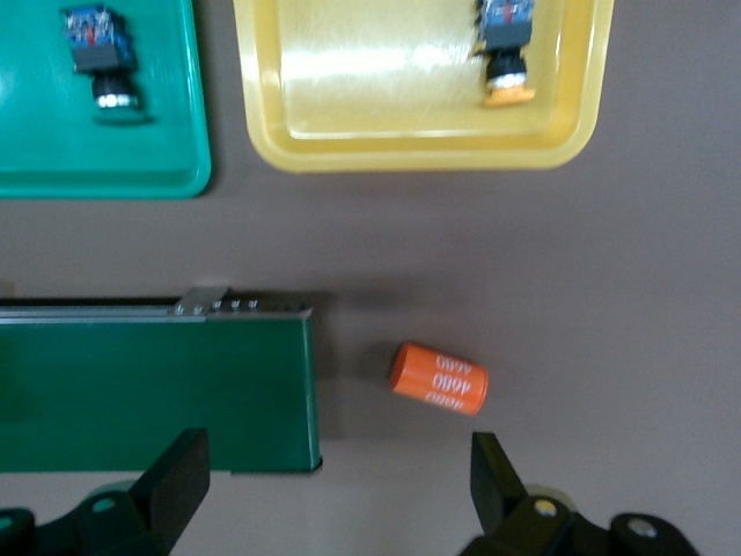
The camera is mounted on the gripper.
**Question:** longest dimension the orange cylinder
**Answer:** approximately 3.5 inches

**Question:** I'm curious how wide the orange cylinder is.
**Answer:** approximately 1.8 inches

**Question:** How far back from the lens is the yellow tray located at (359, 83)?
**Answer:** approximately 13.9 inches

